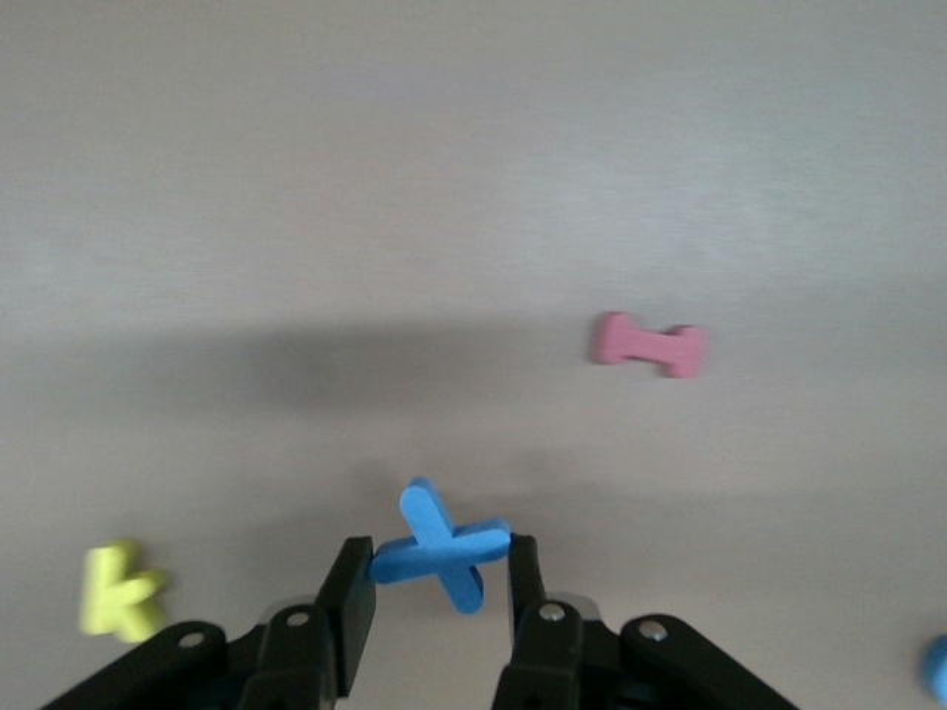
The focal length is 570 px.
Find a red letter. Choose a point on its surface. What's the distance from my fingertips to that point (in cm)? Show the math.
Where the fingertips would meet: at (439, 565), depth ~ 16.4 cm
Red letter: at (650, 345), depth ~ 18.1 cm
Forward = object depth - fingertip depth = 18.1 - 16.4 = 1.7 cm
Right of the fingertips ~ 6.6 cm
Down from the fingertips ~ -6.4 cm
Straight-line distance = sqrt(forward**2 + right**2 + down**2) = sqrt(1.7**2 + 6.6**2 + (-6.4)**2) = 9.3 cm
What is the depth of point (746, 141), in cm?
17.9
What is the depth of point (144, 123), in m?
0.187
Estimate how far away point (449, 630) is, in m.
0.202
